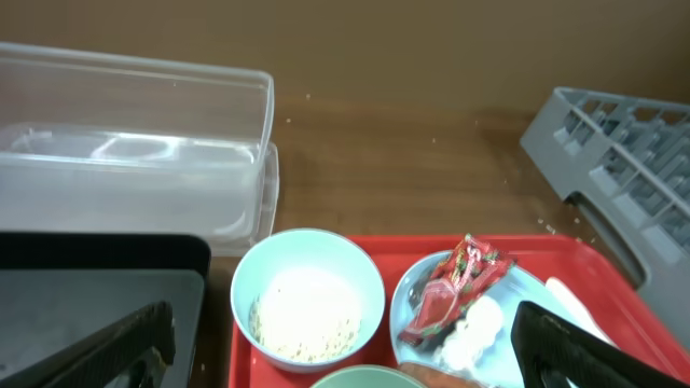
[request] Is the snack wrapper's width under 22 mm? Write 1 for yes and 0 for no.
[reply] 0
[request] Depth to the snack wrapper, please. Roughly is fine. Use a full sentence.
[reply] The picture puts the snack wrapper at a depth of 320 mm.
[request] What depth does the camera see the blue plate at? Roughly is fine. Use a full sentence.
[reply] Judging by eye, the blue plate is 326 mm from the camera.
